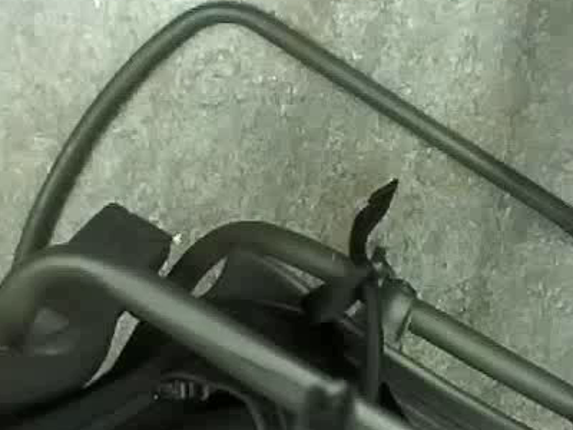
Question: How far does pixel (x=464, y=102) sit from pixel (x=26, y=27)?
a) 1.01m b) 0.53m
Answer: b) 0.53m

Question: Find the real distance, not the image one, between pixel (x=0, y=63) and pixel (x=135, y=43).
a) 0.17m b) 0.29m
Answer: a) 0.17m

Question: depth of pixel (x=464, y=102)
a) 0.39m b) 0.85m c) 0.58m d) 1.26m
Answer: d) 1.26m

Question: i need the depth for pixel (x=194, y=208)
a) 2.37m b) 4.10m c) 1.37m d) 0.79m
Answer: c) 1.37m

